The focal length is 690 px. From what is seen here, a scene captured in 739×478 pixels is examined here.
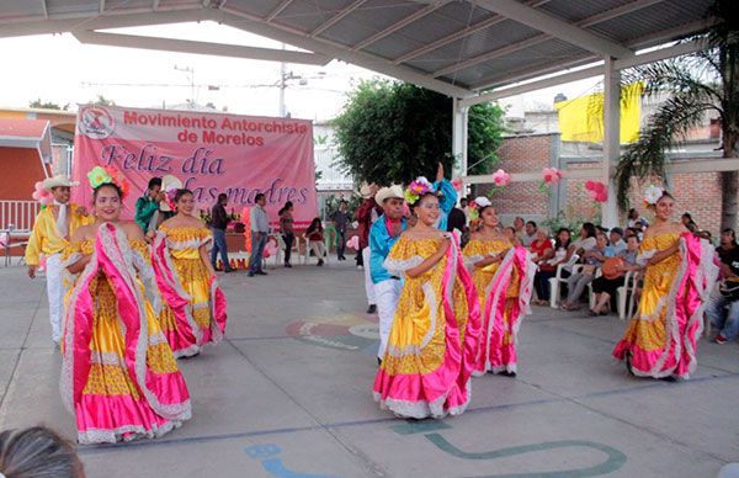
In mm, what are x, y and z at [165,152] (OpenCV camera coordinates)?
(-4397, -1873, 14977)

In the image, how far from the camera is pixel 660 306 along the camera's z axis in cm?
588

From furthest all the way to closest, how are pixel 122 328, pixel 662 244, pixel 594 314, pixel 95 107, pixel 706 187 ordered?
pixel 706 187 → pixel 95 107 → pixel 594 314 → pixel 662 244 → pixel 122 328

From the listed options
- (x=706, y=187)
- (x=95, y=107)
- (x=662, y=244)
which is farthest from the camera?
(x=706, y=187)

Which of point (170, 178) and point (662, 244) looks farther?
point (170, 178)

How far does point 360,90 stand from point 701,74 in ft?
37.9

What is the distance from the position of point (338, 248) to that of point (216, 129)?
15.4 feet

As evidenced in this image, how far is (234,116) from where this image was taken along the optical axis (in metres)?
15.7

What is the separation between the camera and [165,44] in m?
15.1

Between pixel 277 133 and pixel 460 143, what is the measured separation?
4820mm

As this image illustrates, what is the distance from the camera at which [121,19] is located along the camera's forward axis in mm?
13859

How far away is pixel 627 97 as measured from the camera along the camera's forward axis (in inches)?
520

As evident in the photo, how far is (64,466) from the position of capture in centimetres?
132

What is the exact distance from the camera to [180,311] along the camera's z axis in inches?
249

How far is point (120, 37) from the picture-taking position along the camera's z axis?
1470 cm

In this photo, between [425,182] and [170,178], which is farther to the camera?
[170,178]

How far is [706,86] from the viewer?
431 inches

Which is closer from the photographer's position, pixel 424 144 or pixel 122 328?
pixel 122 328

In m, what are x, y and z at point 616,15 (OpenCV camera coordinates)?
(4.13, -3.74, 11.62)

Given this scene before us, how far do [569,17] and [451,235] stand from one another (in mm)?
8940

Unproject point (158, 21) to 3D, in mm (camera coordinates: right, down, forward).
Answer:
(-4319, -4445, 14195)

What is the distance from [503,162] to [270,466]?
59.8 feet

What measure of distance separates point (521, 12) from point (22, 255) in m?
12.6
